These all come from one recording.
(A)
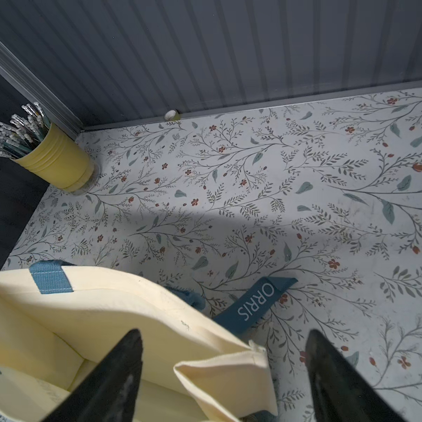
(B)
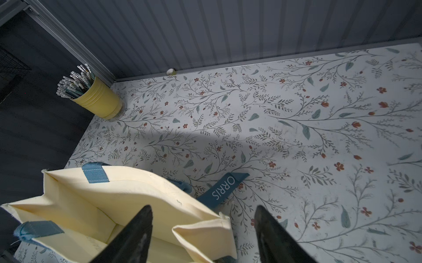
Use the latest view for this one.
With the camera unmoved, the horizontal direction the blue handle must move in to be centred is right.
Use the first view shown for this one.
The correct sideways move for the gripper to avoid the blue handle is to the right.
